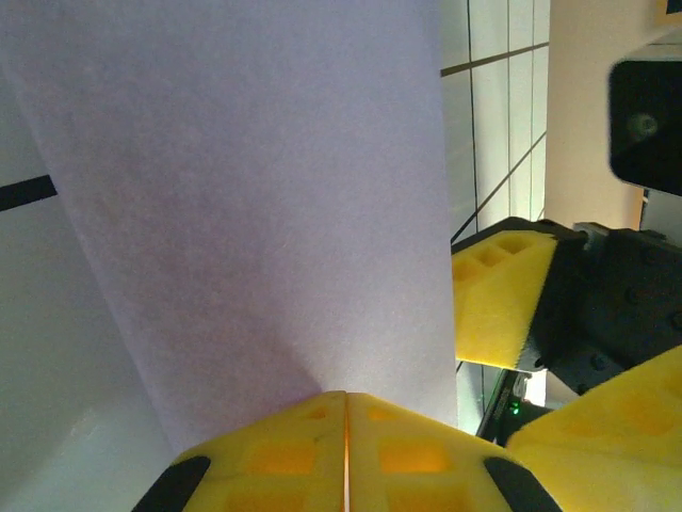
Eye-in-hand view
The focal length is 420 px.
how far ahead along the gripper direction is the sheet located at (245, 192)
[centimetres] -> 2.5 centimetres.
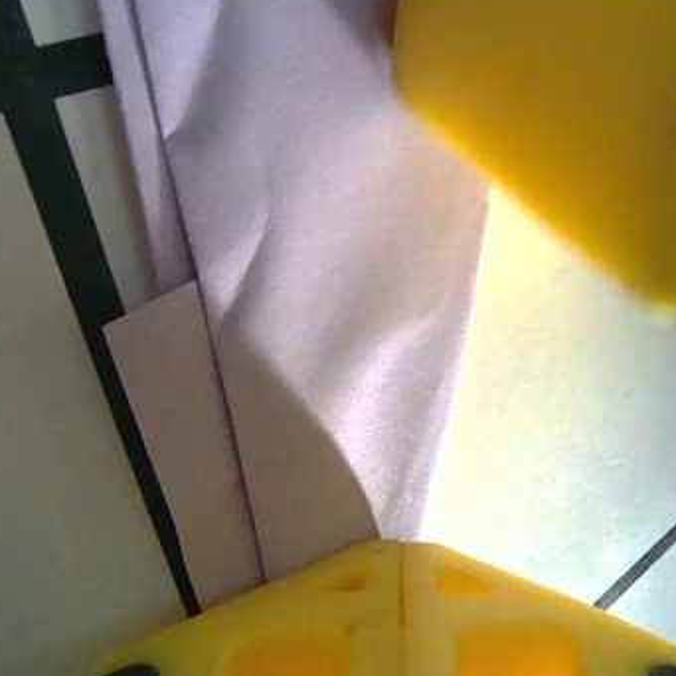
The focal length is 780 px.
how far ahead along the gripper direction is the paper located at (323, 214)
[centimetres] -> 0.5 centimetres.
